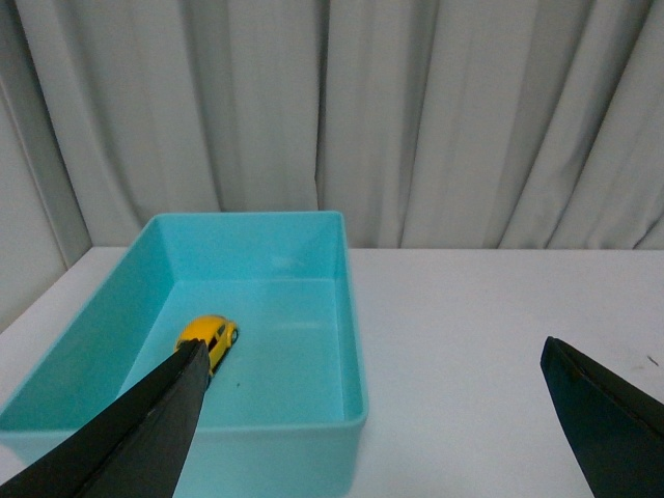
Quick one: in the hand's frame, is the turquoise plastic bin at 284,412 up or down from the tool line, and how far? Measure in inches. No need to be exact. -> down: 10 inches
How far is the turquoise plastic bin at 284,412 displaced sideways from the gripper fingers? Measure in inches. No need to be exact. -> left: 2 inches
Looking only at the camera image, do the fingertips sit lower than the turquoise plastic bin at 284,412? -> no
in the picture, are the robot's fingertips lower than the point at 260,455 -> no
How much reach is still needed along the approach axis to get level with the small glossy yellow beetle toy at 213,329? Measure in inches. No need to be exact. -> about 9 inches
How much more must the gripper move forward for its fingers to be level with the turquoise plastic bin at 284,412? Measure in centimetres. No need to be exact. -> about 18 centimetres
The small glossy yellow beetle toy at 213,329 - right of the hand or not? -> no
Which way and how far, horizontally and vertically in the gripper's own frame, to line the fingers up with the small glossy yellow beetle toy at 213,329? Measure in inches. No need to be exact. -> left: 5 inches; down: 8 inches
